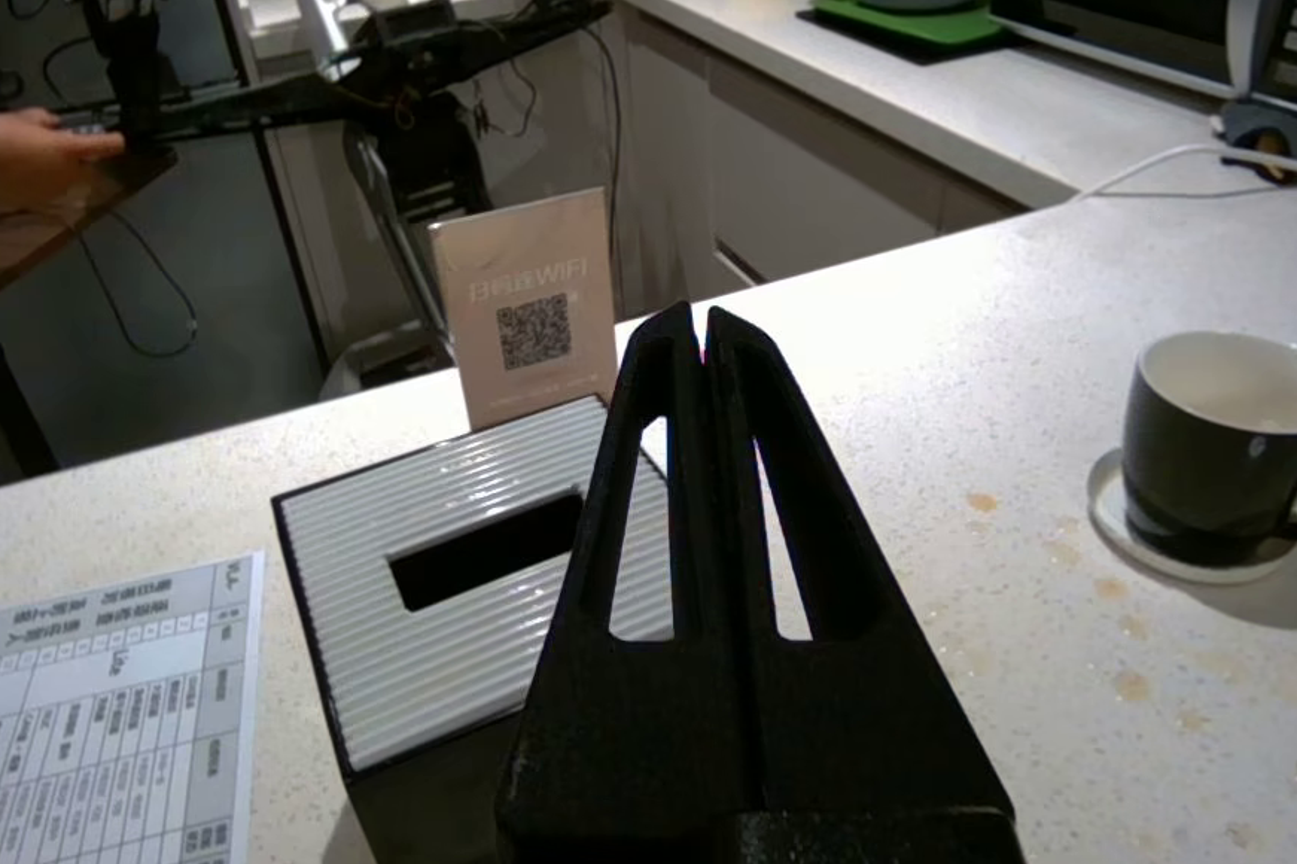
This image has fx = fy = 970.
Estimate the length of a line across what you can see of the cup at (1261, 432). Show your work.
Real size ≈ 11.3 cm
Edge pixels: (1261, 340), (1261, 563)
Size in the image = 563 - 340 = 223 px
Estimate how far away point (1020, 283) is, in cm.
73.8
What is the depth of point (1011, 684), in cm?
44.6
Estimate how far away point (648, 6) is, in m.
1.63
